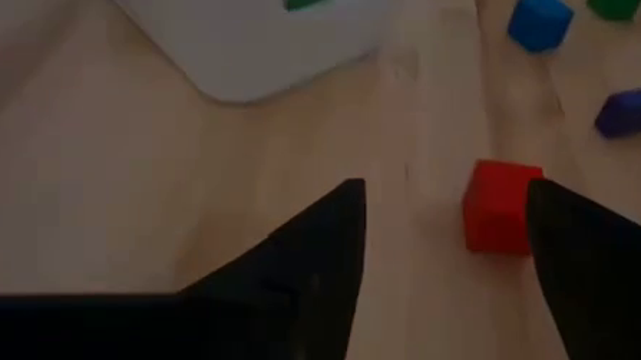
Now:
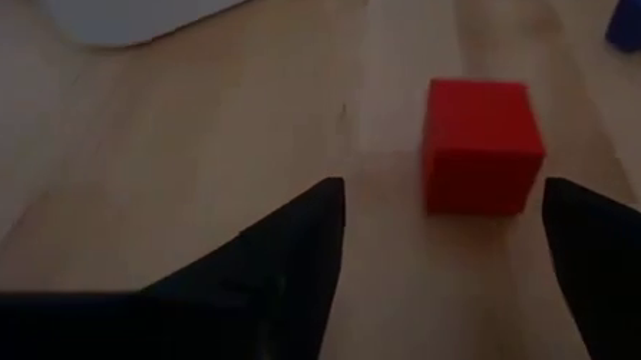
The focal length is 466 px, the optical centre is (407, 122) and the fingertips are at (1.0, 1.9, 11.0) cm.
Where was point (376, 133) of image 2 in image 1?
[432, 189]
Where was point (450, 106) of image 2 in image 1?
[490, 179]
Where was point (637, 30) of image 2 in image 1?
[618, 124]
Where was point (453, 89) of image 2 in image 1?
[493, 167]
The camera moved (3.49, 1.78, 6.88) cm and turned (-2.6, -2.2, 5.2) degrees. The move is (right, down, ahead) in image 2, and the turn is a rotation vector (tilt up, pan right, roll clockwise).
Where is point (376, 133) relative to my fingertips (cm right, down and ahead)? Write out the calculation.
Match in image 1: (432, 189)
Lens distortion: small
Without the rotation = (432, 189) rotated by (2.6, 2.2, -5.2) degrees = (455, 164)
Shift in x = 455 - 376 = 79 px
Pixels from centre = 455 - 407 = 48 px
Depth = (focal length * move right - pixels from centre * move ahead) / shift = (466 * 3.49 - 48 * 6.88) / 79 = (1626.34 - 330.24) / 79 = 1296.1 / 79 = 16.4 cm
Right of the camera = (x - centre x) * depth / focal length = (376 - 407) * 16.4 / 466 = -1.1 cm
Down from the camera = (y - centre y) * depth / focal length = (133 - 122) * 16.4 / 466 = 0.4 cm
From the fingertips = (right, down, depth) - fingertips = (-1.1, 0.4, 16.4) - (1.0, 1.9, 11.0) = (-2.1, -1.5, 5.4) cm
Would the fingertips close on that exact spot? no
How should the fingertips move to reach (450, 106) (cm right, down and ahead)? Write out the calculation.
Match in image 1: (490, 179)
Lens distortion: small
Without the rotation = (490, 179) rotated by (2.6, 2.2, -5.2) degrees = (512, 149)
Shift in x = 512 - 450 = 62 px
Pixels from centre = 512 - 407 = 105 px
Depth = (focal length * move right - pixels from centre * move ahead) / shift = (466 * 3.49 - 105 * 6.88) / 62 = (1626.34 - 722.4) / 62 = 903.94 / 62 = 14.6 cm
Right of the camera = (x - centre x) * depth / focal length = (450 - 407) * 14.6 / 466 = 1.3 cm
Down from the camera = (y - centre y) * depth / focal length = (106 - 122) * 14.6 / 466 = -0.5 cm
From the fingertips = (right, down, depth) - fingertips = (1.3, -0.5, 14.6) - (1.0, 1.9, 11.0) = (0.3, -2.4, 3.6) cm
Would the fingertips close on that exact spot? no
